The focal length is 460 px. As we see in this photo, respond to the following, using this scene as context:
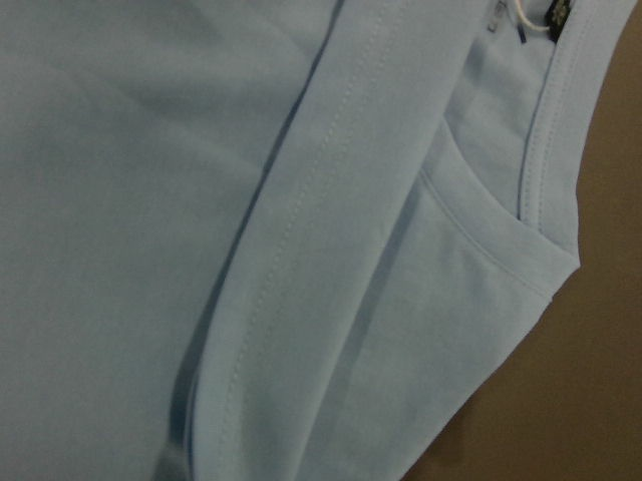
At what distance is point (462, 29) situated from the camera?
0.530 ft

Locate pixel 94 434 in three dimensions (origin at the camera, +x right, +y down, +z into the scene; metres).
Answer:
(-0.066, 0.056, 0.133)

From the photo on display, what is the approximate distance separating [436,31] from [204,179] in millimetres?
95

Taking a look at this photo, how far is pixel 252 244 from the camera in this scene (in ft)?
0.48

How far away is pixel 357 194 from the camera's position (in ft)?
0.50

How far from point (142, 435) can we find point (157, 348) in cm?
2.6

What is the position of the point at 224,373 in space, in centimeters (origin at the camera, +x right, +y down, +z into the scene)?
(-3.0, 4.1, 14.2)

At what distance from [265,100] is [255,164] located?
0.82 inches

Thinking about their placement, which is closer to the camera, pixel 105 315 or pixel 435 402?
pixel 105 315

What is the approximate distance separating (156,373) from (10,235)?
0.06m

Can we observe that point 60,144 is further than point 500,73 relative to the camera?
No

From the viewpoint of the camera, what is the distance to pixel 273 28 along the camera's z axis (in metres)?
0.15

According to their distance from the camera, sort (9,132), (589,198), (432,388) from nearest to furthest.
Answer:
1. (9,132)
2. (432,388)
3. (589,198)

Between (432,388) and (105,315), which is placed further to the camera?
(432,388)

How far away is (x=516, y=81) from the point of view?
0.17 meters

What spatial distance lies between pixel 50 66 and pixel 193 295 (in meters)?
0.08

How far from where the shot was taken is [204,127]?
143 millimetres

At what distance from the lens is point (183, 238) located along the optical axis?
14.1cm

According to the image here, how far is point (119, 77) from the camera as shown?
0.14 m

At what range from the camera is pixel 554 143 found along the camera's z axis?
0.17 m

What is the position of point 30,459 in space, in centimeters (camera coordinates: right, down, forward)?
(-8.2, 6.2, 12.9)

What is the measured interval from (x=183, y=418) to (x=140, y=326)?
0.03 m

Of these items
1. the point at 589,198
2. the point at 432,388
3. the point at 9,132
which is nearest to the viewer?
the point at 9,132
